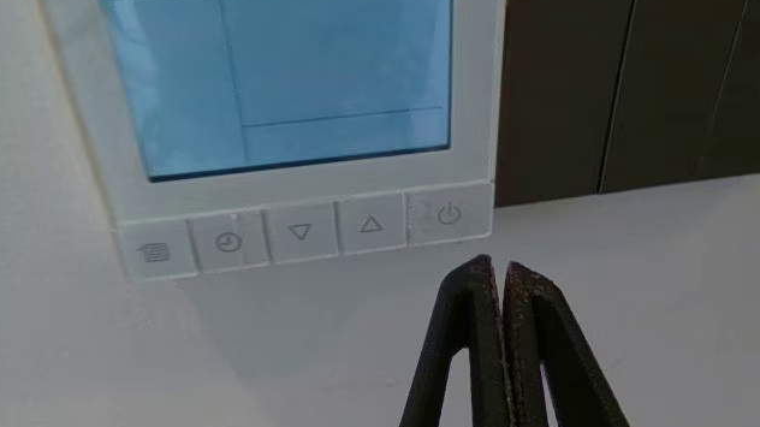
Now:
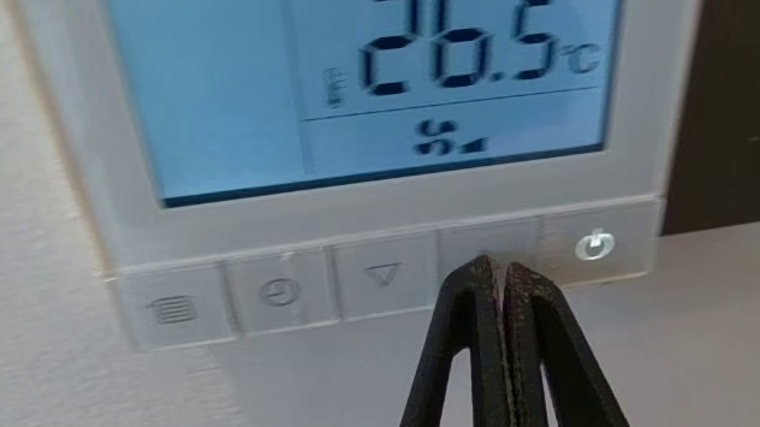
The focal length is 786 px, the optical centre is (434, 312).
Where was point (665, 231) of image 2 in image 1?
[498, 205]
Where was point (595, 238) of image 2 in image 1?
[448, 209]
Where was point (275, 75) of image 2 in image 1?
[225, 98]
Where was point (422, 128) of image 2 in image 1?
[324, 133]
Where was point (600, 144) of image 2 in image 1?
[447, 145]
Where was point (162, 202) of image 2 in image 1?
[149, 179]
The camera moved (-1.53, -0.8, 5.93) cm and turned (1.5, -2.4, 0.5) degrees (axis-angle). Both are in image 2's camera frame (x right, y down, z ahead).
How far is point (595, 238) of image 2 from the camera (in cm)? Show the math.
In image 1: (448, 209)
Lens distortion: small
Without the rotation = (448, 209) rotated by (-1.5, 2.4, -0.5) degrees = (480, 229)
Shift in x = 480 - 595 = -115 px
Pixels from centre = 480 - 434 = 46 px
Depth = (focal length * move right - pixels from centre * move ahead) / shift = (786 * (-1.53) - 46 * 5.93) / (-115) = (-1202.58 - 272.78) / (-115) = -1475.36 / (-115) = 12.8 cm
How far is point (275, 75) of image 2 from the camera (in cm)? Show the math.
In image 1: (225, 98)
Lens distortion: small
Without the rotation = (225, 98) rotated by (-1.5, 2.4, -0.5) degrees = (259, 124)
Shift in y = 124 - 75 = 49 px
Pixels from centre = 124 - 312 = -188 px
Depth = (focal length * move down - pixels from centre * move ahead) / shift = (786 * (-0.8) - (-188) * 5.93) / 49 = (-628.8 - (-1114.84)) / 49 = 486.04 / 49 = 9.9 cm
